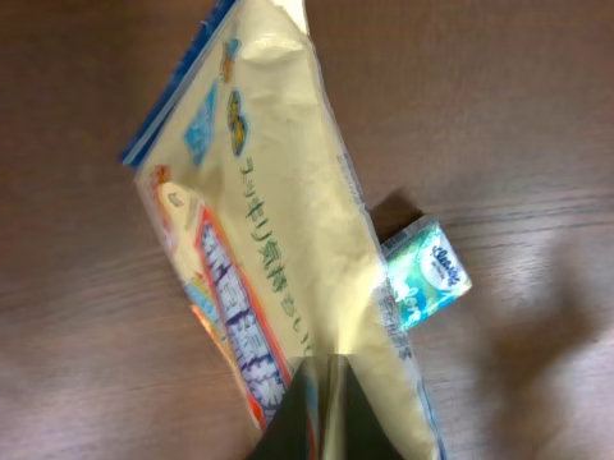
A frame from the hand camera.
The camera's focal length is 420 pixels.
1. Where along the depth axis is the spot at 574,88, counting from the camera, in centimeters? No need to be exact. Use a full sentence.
The spot at 574,88 lies at roughly 26 cm from the camera.
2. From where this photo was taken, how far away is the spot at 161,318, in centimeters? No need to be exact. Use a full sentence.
From the lens, the spot at 161,318 is about 28 cm away.
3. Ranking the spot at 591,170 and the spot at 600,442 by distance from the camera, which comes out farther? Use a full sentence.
As for the spot at 591,170 and the spot at 600,442, the farther away is the spot at 600,442.
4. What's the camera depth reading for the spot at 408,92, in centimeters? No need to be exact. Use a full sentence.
The distance between the lens and the spot at 408,92 is 25 cm.
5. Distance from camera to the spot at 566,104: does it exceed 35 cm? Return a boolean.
false
